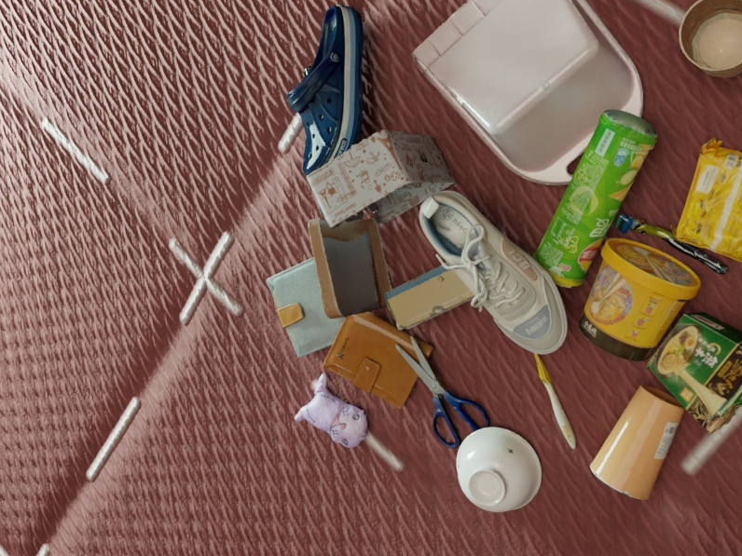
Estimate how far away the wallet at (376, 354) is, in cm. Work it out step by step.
Edges: (336, 336), (417, 378)
Real size ≈ 12.9 cm
Size in pixels = sqrt((417 - 336)^2 + (378 - 336)^2) = 91 px
Focal length ≈ 860 px
Distance = focal length * real size / size in pixels = 860 * 12.9 / 91 = 121.9 cm
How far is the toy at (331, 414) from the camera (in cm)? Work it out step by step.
Edges: (304, 405), (364, 439)
Real size ≈ 10.2 cm
Size in pixels = sqrt((364 - 304)^2 + (439 - 405)^2) = 69 px
Distance = focal length * real size / size in pixels = 860 * 10.2 / 69 = 127.1 cm
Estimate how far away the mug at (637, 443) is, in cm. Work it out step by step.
Edges: (660, 389), (615, 491)
Real size ≈ 13.7 cm
Size in pixels = sqrt((660 - 615)^2 + (491 - 389)^2) = 111 px
Distance = focal length * real size / size in pixels = 860 * 13.7 / 111 = 106.1 cm
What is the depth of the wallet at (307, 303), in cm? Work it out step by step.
Edges: (287, 268), (327, 348)
Real size ≈ 13.2 cm
Size in pixels = sqrt((327 - 287)^2 + (348 - 268)^2) = 89 px
Distance = focal length * real size / size in pixels = 860 * 13.2 / 89 = 127.6 cm
